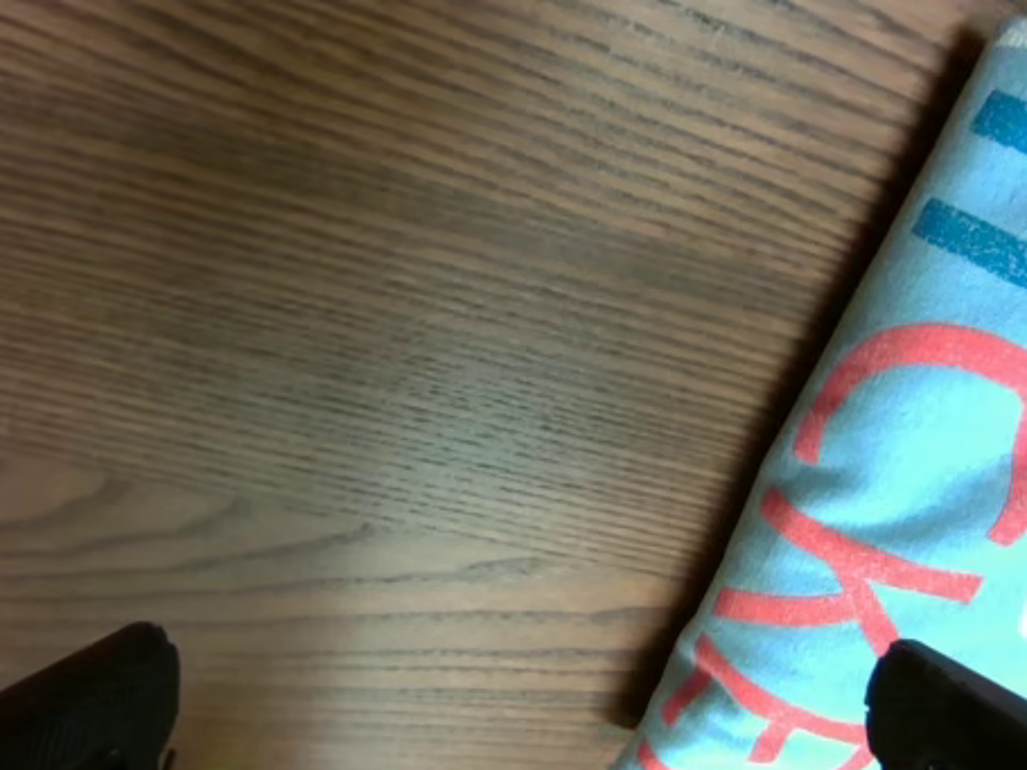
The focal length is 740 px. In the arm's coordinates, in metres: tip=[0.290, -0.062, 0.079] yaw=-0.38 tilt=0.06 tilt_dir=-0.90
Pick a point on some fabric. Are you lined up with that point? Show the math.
Fabric: pixel (994, 515)
Where the gripper would land: (507, 375)
Offset right in the image ≈ 0.114 m
Offset up in the image ≈ -0.026 m
Image right, in the arm's axes = (cos(yaw), sin(yaw)) = (cos(-0.38), sin(-0.38)) = (0.929, -0.371)
Image up, in the arm's axes = (-sin(yaw), cos(yaw)) = (0.371, 0.929)
Move = offset right × image right + offset up × image up = 0.114 × (0.929, -0.371) + (-0.026) × (0.371, 0.929) = (0.096, -0.066) m
New position = tip + move = (0.290, -0.062) + (0.096, -0.066) = (0.386, -0.128) m
Length of the move = √(0.096² + (-0.066)²) = 0.116 m
Lined up (within 0.02 m)? 0.116 ≥ 0.02, so no
